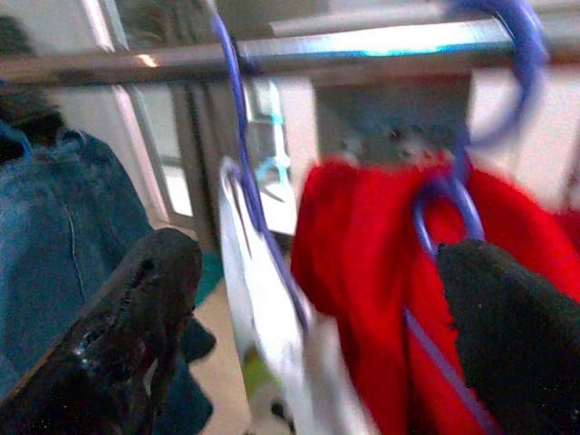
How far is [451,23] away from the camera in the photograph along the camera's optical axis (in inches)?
5.11

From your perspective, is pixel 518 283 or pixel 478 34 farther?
pixel 478 34

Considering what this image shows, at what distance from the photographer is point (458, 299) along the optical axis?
91 millimetres

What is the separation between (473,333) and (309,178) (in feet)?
0.614

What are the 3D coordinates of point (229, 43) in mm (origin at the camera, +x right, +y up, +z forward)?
(-27, 77, 162)

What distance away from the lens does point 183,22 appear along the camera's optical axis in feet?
3.049

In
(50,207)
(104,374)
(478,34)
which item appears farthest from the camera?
(50,207)

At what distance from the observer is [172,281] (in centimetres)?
8.1

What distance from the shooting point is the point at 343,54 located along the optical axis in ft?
0.490

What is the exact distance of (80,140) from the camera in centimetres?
35.0

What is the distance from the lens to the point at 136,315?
0.067 meters

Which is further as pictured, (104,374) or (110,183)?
(110,183)

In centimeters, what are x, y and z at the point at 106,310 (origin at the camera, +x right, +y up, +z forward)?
(-3.2, -1.7, 6.4)

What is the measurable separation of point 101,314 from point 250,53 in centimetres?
13.6

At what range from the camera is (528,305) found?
6.9 cm

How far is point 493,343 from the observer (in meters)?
0.077

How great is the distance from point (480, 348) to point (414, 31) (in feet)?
0.363

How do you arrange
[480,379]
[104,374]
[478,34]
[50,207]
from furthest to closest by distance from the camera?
[50,207] > [478,34] > [480,379] > [104,374]

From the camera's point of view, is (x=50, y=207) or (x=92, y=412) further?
(x=50, y=207)

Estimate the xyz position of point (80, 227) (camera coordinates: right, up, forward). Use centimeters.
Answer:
(-17.4, -1.0, 30.3)

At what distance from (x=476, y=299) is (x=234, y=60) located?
13.8 centimetres

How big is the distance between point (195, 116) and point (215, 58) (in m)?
0.856
